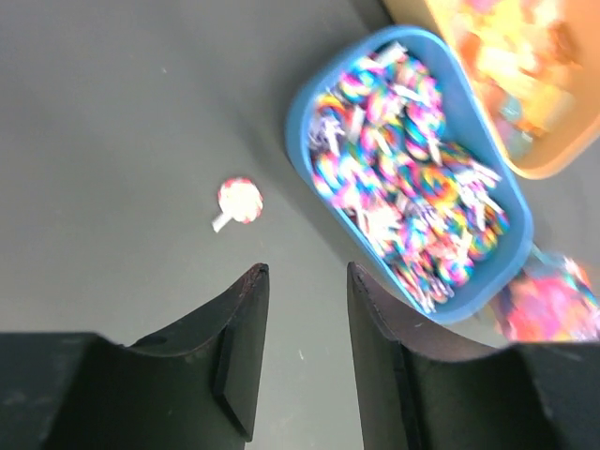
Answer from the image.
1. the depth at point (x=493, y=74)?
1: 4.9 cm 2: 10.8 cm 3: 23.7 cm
3
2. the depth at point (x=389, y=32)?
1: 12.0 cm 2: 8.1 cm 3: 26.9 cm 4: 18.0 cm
4
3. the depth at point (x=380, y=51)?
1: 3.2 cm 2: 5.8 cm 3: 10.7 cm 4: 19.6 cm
4
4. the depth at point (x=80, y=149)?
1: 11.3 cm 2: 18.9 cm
2
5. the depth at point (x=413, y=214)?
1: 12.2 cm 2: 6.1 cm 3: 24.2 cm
3
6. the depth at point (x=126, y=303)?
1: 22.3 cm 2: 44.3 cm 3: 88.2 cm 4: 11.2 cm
1
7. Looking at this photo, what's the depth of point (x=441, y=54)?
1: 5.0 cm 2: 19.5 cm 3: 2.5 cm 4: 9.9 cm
2
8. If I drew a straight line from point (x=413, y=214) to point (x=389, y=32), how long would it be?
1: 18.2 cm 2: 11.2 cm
2
